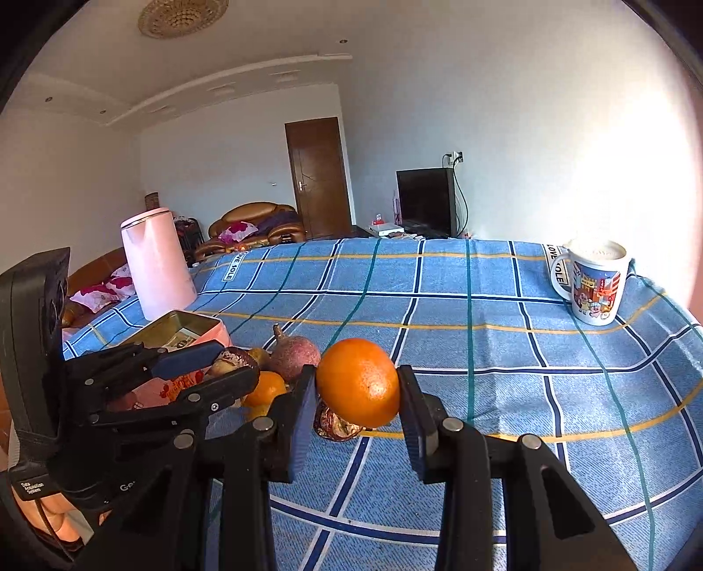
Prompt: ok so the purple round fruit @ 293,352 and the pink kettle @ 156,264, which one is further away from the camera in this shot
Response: The pink kettle

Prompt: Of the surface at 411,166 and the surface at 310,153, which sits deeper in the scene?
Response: The surface at 310,153

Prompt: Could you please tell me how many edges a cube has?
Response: A cube has twelve edges.

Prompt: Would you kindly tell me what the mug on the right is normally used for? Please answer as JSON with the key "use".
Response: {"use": "holding drinks such as tea or coffee"}

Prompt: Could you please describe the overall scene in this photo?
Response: A black gripper is holding an orange, round fruit above a table covered with a blue checked cloth, with more fruit, a tin, a pink container and a decorated mug also on the table. Behind the table is a room with pale walls, a brown door, leather-look sofas and a black screen.

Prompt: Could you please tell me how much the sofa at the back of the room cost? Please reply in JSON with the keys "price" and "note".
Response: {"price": null, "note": "I'm sorry, but the price can't be told from the photo."}

